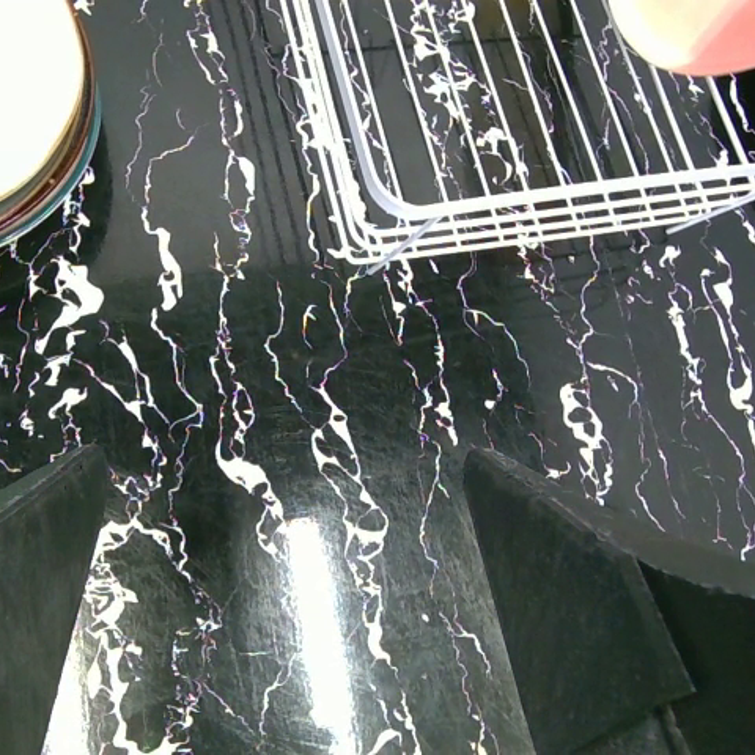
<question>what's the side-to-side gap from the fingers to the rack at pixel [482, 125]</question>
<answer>Just about 13.0 cm to the right.</answer>
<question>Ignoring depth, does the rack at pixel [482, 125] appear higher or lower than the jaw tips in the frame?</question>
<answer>The rack at pixel [482, 125] is higher in the frame.</answer>
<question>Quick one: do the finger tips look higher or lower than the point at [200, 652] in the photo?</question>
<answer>In the photo, the finger tips appear higher than the point at [200, 652].</answer>
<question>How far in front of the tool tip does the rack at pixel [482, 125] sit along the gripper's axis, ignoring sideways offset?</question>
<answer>Estimated 33.9 cm.</answer>
